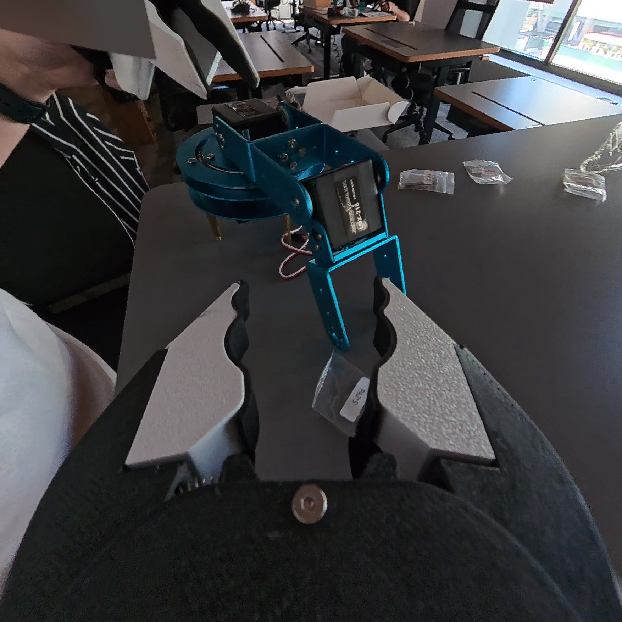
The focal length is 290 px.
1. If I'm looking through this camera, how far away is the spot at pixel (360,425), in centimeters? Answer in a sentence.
It's about 16.9 centimetres away.
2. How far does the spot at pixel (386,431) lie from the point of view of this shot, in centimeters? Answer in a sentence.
It's roughly 7.0 centimetres from the lens.
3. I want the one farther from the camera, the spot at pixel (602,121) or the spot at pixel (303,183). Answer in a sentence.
The more distant is the spot at pixel (602,121).
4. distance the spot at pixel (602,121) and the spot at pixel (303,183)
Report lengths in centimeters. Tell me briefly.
59.0 centimetres or so.
